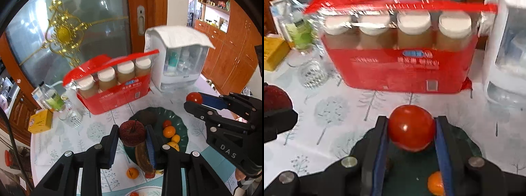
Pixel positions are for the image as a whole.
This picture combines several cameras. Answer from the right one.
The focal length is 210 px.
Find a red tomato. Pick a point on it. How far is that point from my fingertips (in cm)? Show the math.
Where the fingertips would meet: pixel (413, 124), depth ≈ 12.9 cm
Red tomato: pixel (411, 127), depth ≈ 10.7 cm
Ahead = object depth − fingertip depth = 10.7 − 12.9 = -2.2 cm
Right of the fingertips ≈ -0.1 cm
Down from the fingertips ≈ -0.5 cm
Total distance = √(ahead² + right² + down²) = √((-2.2)² + (-0.1)² + (-0.5)²) = 2.3 cm
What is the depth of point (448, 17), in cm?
33.5
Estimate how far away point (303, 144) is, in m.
0.379
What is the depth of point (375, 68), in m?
0.401
